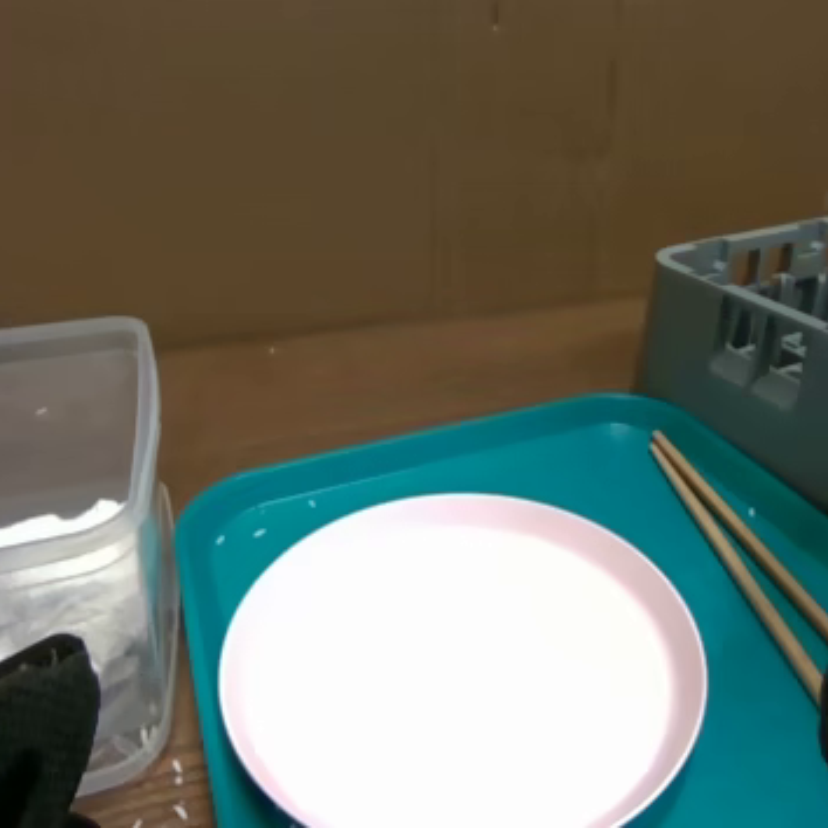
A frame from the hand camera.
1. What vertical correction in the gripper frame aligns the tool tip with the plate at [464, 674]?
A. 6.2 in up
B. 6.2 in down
B
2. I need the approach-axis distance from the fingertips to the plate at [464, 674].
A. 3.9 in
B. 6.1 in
B
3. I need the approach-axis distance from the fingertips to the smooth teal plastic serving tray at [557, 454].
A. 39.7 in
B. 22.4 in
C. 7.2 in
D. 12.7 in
D
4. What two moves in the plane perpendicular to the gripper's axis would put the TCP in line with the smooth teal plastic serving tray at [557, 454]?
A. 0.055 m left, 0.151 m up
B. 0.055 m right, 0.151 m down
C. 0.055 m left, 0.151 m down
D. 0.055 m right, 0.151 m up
B
